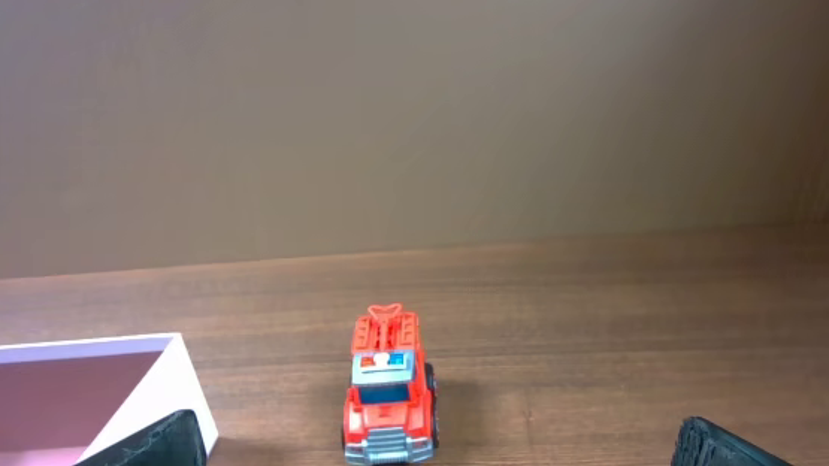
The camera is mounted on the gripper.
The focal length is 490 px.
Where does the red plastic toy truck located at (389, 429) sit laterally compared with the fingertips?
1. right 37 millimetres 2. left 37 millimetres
2
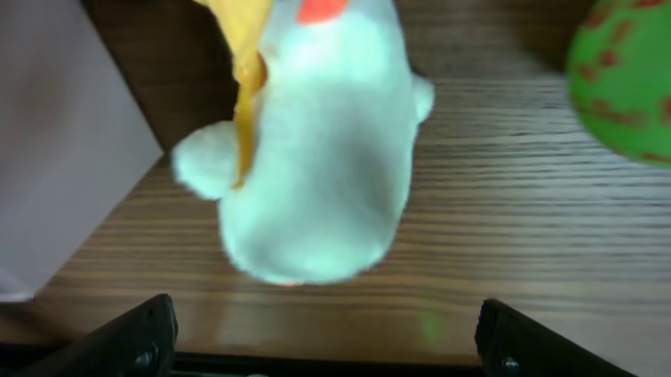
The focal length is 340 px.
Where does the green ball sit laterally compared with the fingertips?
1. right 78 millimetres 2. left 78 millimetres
1
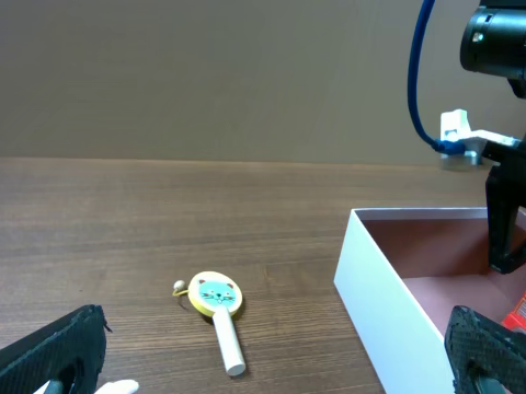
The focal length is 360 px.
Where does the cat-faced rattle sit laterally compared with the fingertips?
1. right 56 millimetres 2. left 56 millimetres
2
